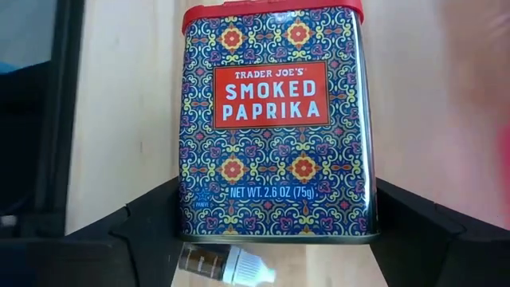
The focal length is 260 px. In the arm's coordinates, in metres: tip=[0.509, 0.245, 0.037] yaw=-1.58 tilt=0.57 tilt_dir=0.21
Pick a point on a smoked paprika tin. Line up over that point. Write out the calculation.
Smoked paprika tin: at (276, 162)
Going straight down, the gripper lands at: (279, 186)
Gap right in the picture ≈ 0.001 m
Gap up in the picture ≈ 0.006 m
Picture right, in the arm's axes = (cos(yaw), sin(yaw)) = (cos(-1.58), sin(-1.58)) = (-0.009, -1.000)
Picture up, in the arm's axes = (-sin(yaw), cos(yaw)) = (1.000, -0.009)
Move = gap right × picture right + gap up × picture up = 0.001 × (-0.009, -1.000) + 0.006 × (1.000, -0.009) = (0.006, -0.001) m
Target = tip + move = (0.509, 0.245) + (0.006, -0.001) = (0.515, 0.244) m
Length of the move = √(0.006² + (-0.001)²) = 0.006 m
Lined up already (within 0.02 m)? 0.006 < 0.02, so yes
